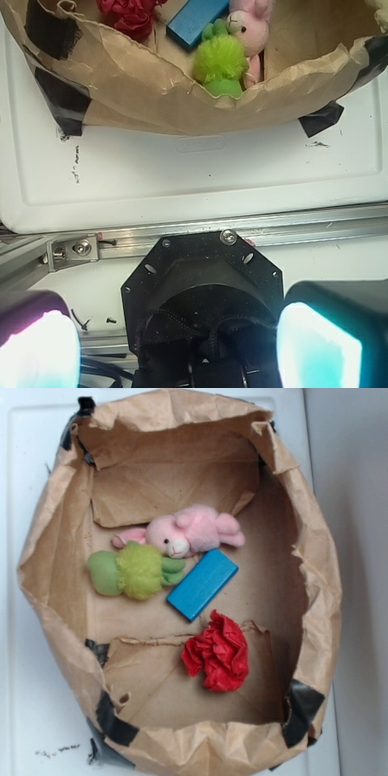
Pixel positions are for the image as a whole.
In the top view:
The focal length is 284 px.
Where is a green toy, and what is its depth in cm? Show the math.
Location: (218, 59)
Edges: (195, 52), (248, 65)
Size in pixels = √((248 − 195)² + (65 − 52)²) = 55 px
True size ≈ 5.0 cm
Distance = focal length × true size ÷ size in pixels = 284 × 5.0 ÷ 55 = 25.8 cm
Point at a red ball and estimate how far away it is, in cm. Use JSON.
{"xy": [126, 13], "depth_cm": 24.7}
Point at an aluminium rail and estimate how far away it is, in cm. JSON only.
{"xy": [250, 233], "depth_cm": 29.1}
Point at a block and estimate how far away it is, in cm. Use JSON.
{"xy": [197, 18], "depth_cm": 26.2}
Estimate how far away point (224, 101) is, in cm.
14.3
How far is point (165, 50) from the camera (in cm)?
27.8
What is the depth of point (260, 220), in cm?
29.0
